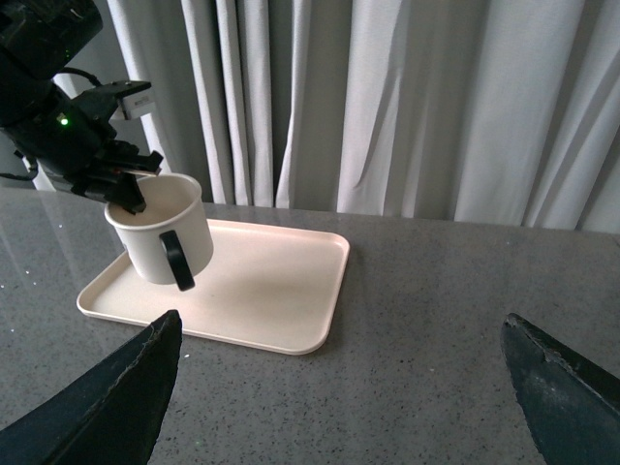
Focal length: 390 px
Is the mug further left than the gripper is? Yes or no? yes
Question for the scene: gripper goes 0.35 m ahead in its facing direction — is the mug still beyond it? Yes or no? no
